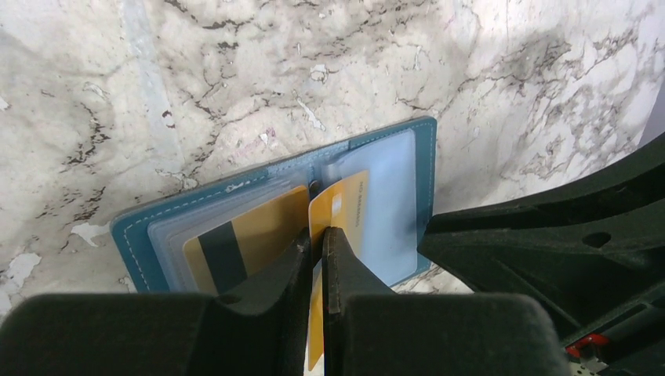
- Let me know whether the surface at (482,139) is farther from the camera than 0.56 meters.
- nope
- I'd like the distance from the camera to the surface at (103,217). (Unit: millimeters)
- roughly 111 millimeters
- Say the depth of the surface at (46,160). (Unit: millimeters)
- roughly 97 millimeters
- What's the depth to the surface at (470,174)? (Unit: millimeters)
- roughly 237 millimeters
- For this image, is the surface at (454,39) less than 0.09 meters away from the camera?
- nope
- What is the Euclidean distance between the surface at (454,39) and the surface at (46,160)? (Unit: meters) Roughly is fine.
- roughly 0.18 meters
